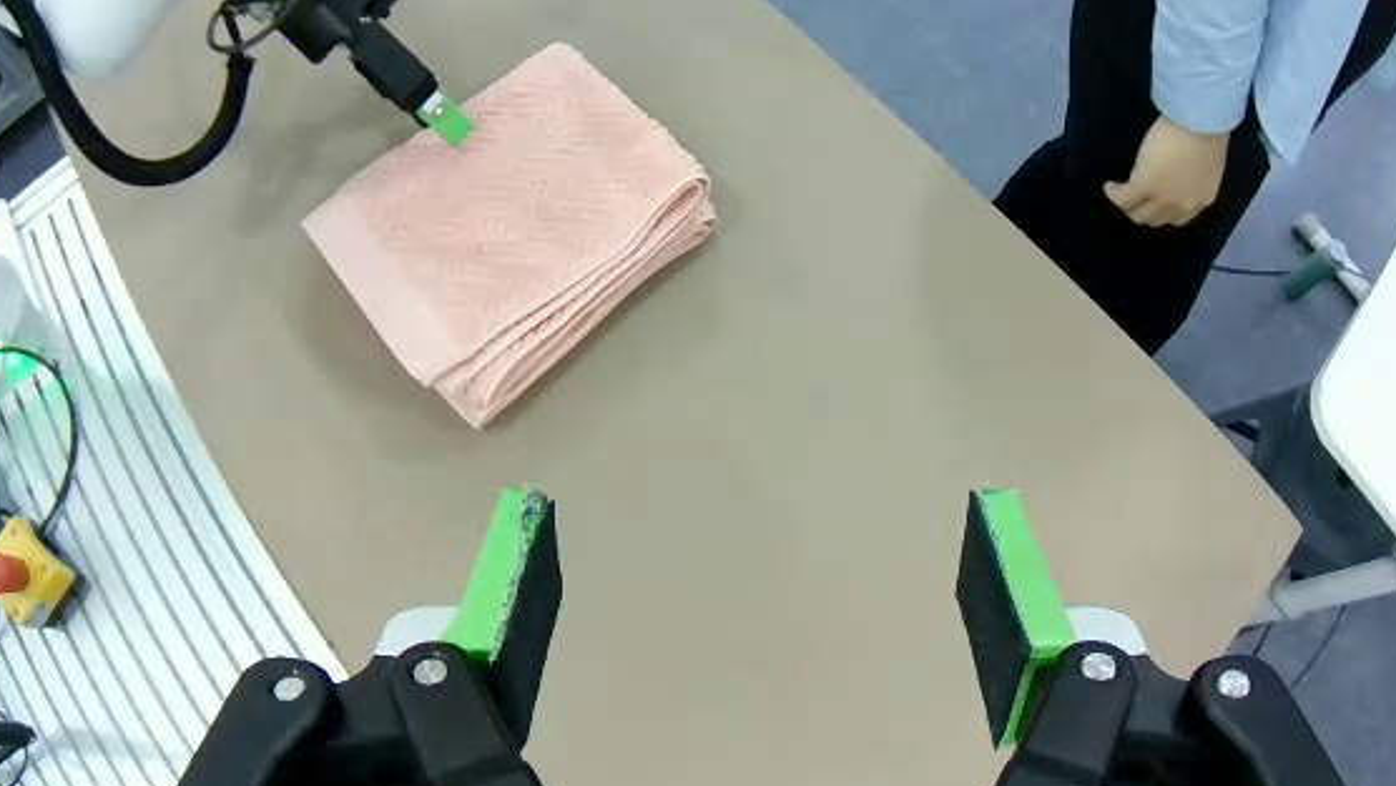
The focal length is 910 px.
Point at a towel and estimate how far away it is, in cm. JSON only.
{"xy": [515, 229], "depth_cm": 62.1}
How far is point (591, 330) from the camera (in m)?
0.649
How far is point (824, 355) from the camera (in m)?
0.651
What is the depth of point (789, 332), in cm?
65.7
